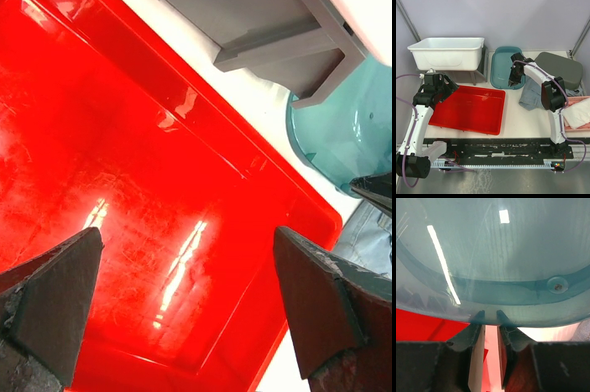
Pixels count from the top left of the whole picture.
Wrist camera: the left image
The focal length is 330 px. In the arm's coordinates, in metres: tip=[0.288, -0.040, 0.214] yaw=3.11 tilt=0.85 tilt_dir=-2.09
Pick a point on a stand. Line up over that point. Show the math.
Stand: pixel (277, 39)
Spot straight below the gripper: (90, 183)
Offset right in the image ≈ 0.140 m
Offset up in the image ≈ 0.125 m
Image right, in the arm's axes = (cos(yaw), sin(yaw)) = (cos(3.11), sin(3.11)) = (-1.000, 0.032)
Image up, in the arm's axes = (-sin(yaw), cos(yaw)) = (-0.032, -1.000)
Move = offset right * image right + offset up * image up = 0.140 * (-1.000, 0.032) + 0.125 * (-0.032, -1.000) = (-0.144, -0.121) m
New position = tip + move = (0.288, -0.040) + (-0.144, -0.121) = (0.144, -0.161) m
Distance to move = sqrt((-0.144)^2 + (-0.121)^2) = 0.188 m
Lined up before moving (within 0.02 m)? 0.188 >= 0.02, so no
